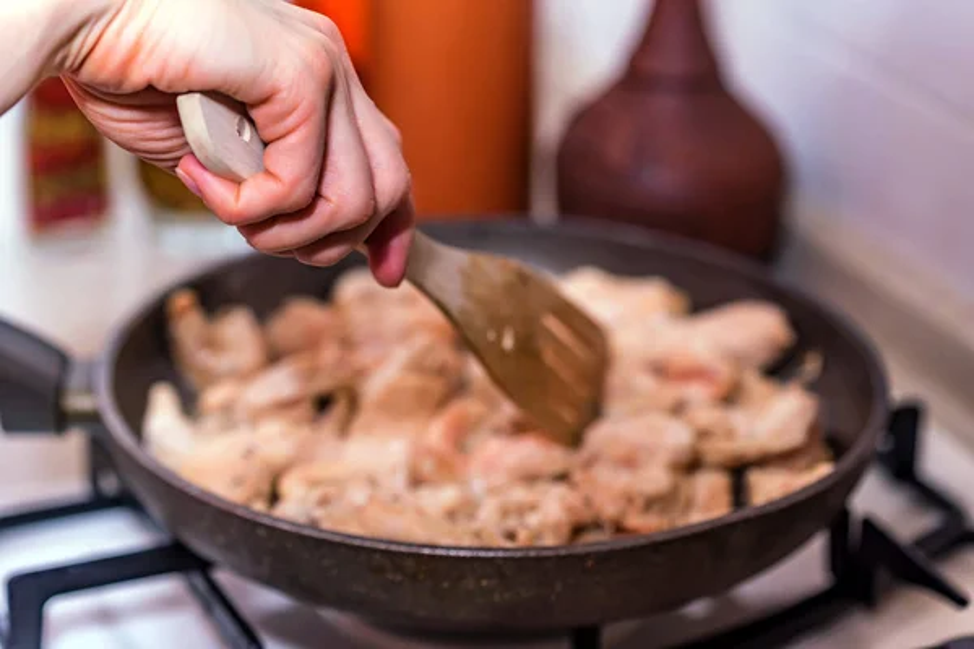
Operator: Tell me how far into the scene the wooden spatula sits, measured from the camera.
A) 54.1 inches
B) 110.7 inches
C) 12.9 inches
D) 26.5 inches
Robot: D
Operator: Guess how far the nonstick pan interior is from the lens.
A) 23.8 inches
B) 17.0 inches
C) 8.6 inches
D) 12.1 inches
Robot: A
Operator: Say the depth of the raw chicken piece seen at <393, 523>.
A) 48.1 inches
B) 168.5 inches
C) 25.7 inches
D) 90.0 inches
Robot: C
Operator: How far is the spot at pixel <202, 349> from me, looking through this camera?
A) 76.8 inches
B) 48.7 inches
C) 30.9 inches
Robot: C
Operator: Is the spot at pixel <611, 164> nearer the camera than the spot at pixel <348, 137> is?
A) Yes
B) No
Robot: B
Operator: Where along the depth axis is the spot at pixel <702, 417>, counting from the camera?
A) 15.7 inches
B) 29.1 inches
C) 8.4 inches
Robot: B
